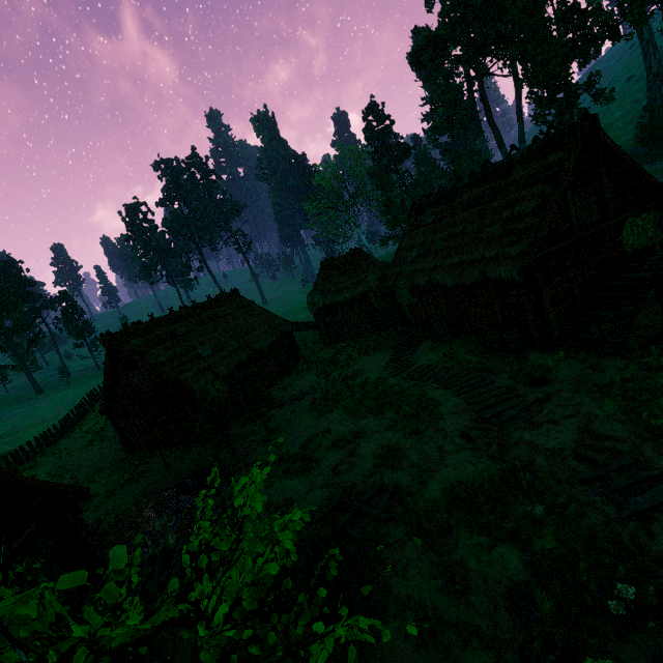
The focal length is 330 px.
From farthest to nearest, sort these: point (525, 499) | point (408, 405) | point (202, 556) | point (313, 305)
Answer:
point (313, 305) > point (408, 405) > point (525, 499) > point (202, 556)

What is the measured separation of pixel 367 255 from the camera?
26.8 metres

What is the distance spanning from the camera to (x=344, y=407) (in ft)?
51.2

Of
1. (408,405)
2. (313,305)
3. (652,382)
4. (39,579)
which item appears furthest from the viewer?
(313,305)

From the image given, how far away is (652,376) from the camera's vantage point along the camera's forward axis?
29.7 feet

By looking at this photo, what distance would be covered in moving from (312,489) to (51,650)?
320 inches

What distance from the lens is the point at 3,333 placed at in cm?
5231

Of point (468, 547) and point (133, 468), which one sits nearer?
point (468, 547)

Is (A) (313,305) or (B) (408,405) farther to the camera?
(A) (313,305)

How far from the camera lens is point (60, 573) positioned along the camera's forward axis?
20.0ft

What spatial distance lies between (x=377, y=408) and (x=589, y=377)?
7180 mm

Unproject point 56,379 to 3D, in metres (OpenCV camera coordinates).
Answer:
(-54.14, 9.48, 65.25)

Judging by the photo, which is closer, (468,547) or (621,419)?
(468,547)

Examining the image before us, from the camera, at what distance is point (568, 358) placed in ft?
39.3

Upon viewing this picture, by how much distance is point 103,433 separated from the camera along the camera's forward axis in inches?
1077

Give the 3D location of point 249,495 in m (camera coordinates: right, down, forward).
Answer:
(-0.82, 1.64, 3.32)

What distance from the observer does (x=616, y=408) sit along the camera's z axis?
8.34 meters

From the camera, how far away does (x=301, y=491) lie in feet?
34.9

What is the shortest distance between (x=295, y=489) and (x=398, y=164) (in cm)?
5890

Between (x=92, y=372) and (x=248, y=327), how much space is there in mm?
56258

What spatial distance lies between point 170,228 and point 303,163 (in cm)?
3330

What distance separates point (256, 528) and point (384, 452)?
22.9ft

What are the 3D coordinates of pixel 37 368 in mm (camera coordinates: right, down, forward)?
(-58361, 7308, 65875)
